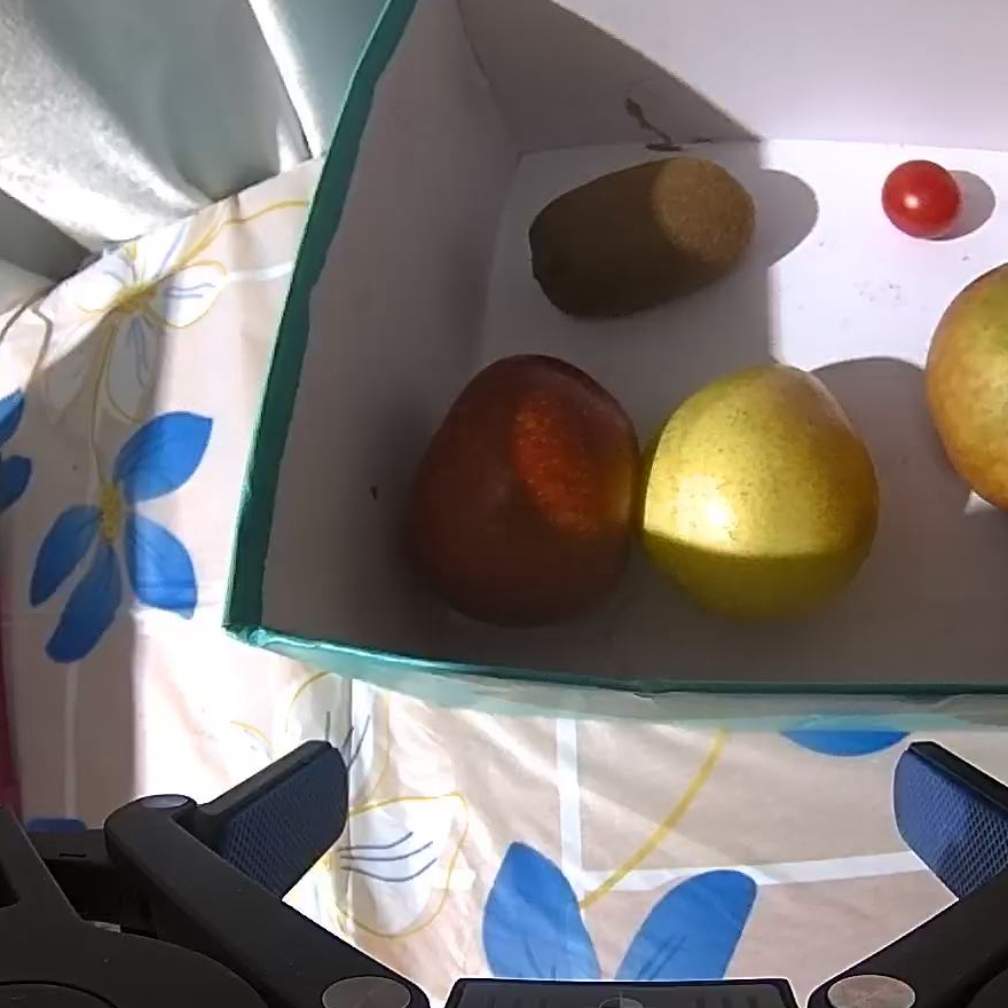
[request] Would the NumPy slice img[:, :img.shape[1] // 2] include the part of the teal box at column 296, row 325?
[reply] Yes.
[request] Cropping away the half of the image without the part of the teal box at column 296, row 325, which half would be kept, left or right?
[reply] Left.
